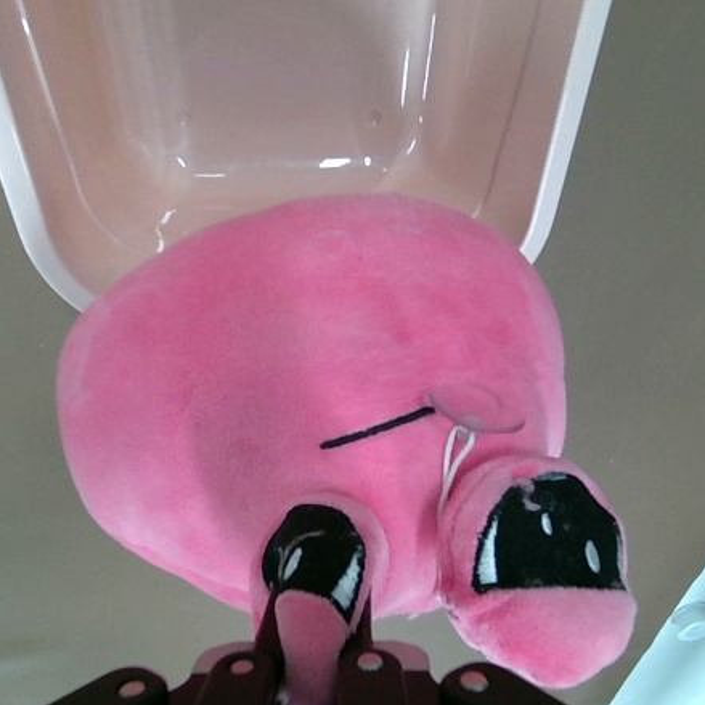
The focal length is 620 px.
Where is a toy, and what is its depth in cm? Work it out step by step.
Pixel: (313, 400)
Edges: (123, 542), (564, 399)
Size in the image = √((564 - 123)² + (542 - 399)²) = 464 px
Actual size ≈ 15.2 cm
Distance = focal length · actual size / size in the image = 620 · 15.2 / 464 = 20.3 cm
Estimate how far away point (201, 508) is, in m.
0.189
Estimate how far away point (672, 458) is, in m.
0.661
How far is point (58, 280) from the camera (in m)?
0.262
